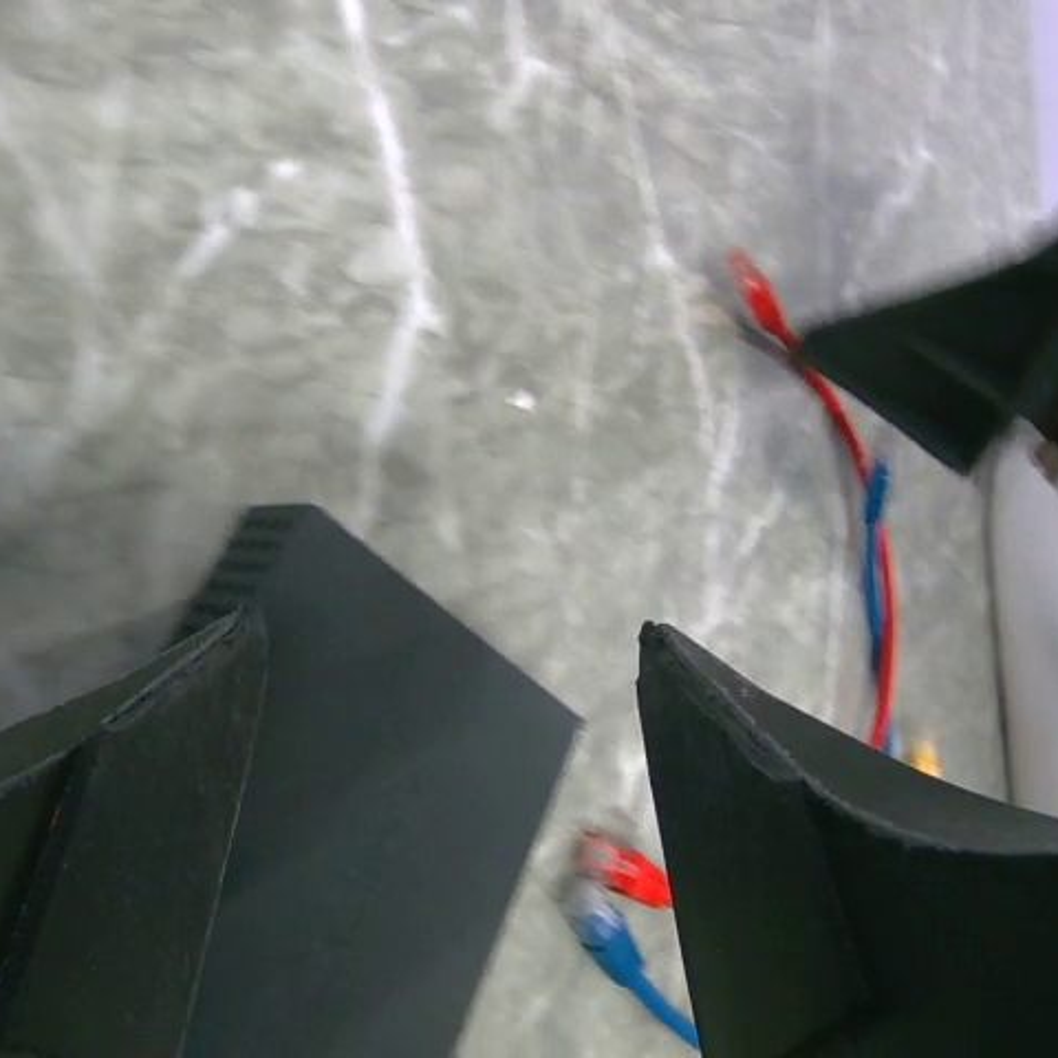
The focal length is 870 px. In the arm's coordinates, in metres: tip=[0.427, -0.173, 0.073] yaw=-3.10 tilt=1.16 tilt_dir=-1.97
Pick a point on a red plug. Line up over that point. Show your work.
Red plug: pixel (627, 871)
Where the gripper would land: (343, 633)
Gap right in the picture: about 0.127 m
Gap up in the picture: about -0.075 m
Picture right, in the arm's axes = (cos(yaw), sin(yaw)) = (cos(-3.10), sin(-3.10)) = (-0.999, -0.042)
Picture up, in the arm's axes = (-sin(yaw), cos(yaw)) = (0.042, -0.999)
Move = gap right * picture right + gap up * picture up = 0.127 * (-0.999, -0.042) + (-0.075) * (0.042, -0.999) = (-0.130, 0.070) m
Target = tip + move = (0.427, -0.173) + (-0.130, 0.070) = (0.297, -0.103) m
Distance to move = sqrt((-0.130)^2 + 0.070^2) = 0.148 m
Already lined up (within 0.02 m)? 0.148 >= 0.02, so no
